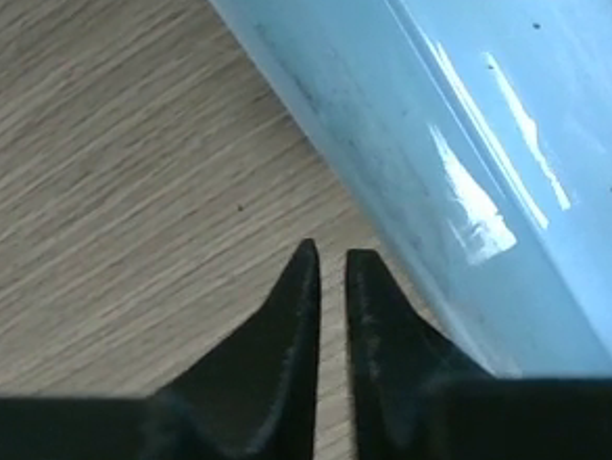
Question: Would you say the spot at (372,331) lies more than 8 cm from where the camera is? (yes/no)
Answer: Yes

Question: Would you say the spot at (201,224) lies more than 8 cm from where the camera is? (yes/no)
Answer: Yes

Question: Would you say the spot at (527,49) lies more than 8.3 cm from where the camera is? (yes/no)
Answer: Yes

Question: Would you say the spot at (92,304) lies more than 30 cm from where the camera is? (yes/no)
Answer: No

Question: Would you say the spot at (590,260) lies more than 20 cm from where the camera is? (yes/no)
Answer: No

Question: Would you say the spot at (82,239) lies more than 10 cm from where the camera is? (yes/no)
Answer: Yes

